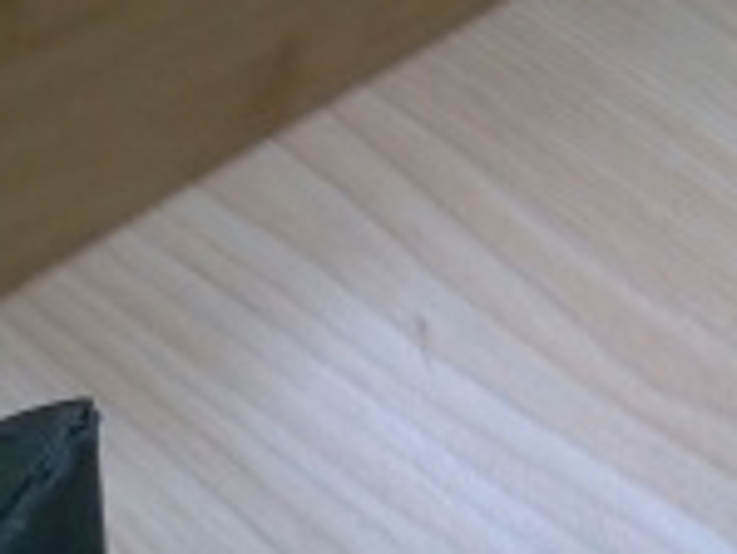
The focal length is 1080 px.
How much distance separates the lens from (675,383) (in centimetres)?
18.8

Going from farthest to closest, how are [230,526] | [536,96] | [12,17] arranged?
[536,96], [230,526], [12,17]

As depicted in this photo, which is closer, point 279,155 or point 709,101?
point 279,155

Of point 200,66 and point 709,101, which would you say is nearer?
point 200,66

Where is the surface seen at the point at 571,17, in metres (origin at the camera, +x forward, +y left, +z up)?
(0.241, -0.044, 0.056)

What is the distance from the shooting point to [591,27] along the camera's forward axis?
0.24m

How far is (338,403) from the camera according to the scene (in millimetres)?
176

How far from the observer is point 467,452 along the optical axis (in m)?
0.17

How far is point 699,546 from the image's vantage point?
170 millimetres

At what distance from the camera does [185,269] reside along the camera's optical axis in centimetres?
18.7

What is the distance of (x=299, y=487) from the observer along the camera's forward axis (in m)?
0.17

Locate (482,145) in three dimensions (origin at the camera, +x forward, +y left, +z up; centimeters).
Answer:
(21.5, -2.2, 2.5)

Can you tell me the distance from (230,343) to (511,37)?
9.9 cm

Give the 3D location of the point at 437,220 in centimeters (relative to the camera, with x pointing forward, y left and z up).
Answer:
(20.2, -1.3, 1.0)

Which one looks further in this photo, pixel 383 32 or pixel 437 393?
pixel 383 32

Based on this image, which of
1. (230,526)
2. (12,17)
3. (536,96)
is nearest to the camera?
(12,17)

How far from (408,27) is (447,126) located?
0.02 m

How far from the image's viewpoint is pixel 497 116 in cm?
22.0

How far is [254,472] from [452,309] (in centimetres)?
4.8

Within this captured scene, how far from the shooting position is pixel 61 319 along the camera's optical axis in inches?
6.98

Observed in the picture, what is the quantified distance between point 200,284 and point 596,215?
0.08 m

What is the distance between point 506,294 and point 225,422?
2.24 inches

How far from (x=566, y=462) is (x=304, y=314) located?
5.1 centimetres
